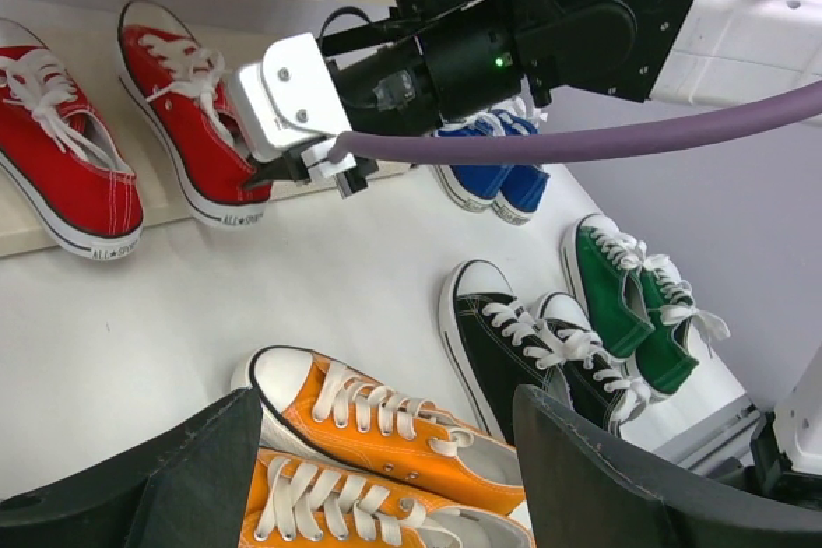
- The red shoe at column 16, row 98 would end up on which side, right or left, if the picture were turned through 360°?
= left
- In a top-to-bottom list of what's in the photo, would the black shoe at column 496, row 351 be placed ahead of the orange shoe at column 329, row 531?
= yes
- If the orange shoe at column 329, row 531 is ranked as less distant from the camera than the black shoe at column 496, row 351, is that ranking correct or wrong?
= correct
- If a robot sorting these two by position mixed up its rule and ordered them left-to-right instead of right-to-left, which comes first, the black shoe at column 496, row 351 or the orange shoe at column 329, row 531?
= the orange shoe
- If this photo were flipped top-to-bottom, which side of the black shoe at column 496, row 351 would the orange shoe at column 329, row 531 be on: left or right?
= left
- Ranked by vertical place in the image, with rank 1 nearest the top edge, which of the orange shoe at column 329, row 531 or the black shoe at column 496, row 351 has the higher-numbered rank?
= the orange shoe
